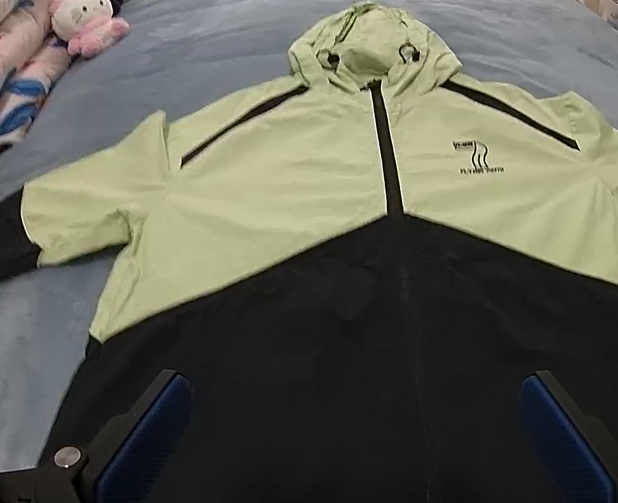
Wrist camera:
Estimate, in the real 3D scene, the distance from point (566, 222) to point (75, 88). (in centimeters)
About 91.9 cm.

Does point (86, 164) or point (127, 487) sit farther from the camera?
Point (86, 164).

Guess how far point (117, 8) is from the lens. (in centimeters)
About 98.1 cm.

